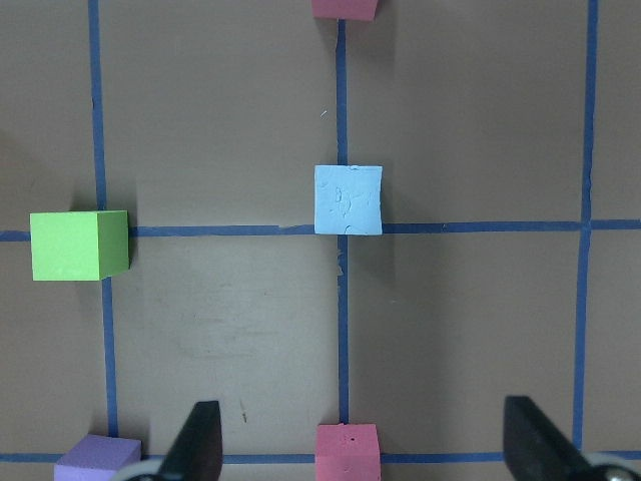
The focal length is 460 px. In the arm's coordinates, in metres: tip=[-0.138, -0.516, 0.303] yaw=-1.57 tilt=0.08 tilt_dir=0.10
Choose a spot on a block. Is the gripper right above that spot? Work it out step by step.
Block: at (76, 246)
Spot straight below the gripper: (341, 289)
Gap right in the picture ≈ -0.233 m
Gap up in the picture ≈ 0.051 m
Picture right, in the arm's axes = (cos(yaw), sin(yaw)) = (cos(-1.57), sin(-1.57)) = (0.001, -1.000)
Picture up, in the arm's axes = (-sin(yaw), cos(yaw)) = (1.000, 0.001)
Move = gap right × picture right + gap up × picture up = -0.233 × (0.001, -1.000) + 0.051 × (1.000, 0.001) = (0.051, 0.233) m
Target = tip + move = (-0.138, -0.516) + (0.051, 0.233) = (-0.087, -0.283) m
Distance to move = √(0.051² + 0.233²) = 0.239 m
Lined up (within 0.02 m)? 0.239 ≥ 0.02, so no
